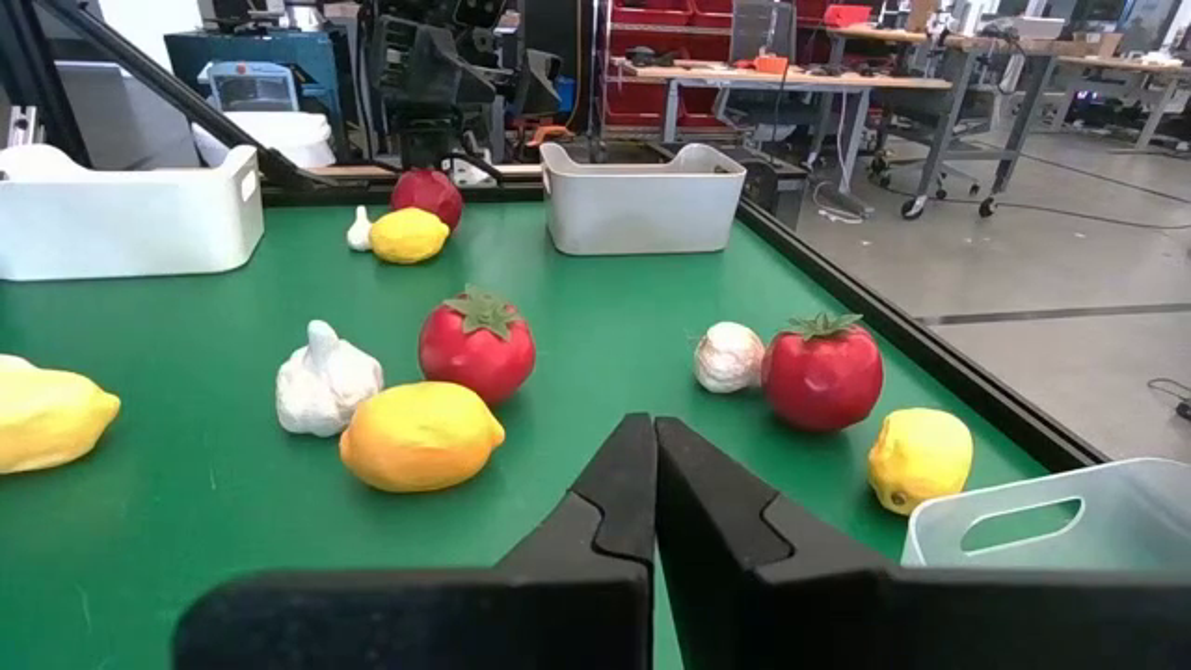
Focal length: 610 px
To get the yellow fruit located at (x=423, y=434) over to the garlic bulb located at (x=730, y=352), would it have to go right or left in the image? Right
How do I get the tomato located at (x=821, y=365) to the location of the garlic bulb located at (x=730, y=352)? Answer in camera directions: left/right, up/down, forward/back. Left 4.0 centimeters, up 0.6 centimeters and forward 4.6 centimeters
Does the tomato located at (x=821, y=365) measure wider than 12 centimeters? No
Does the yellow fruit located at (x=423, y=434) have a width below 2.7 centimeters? No
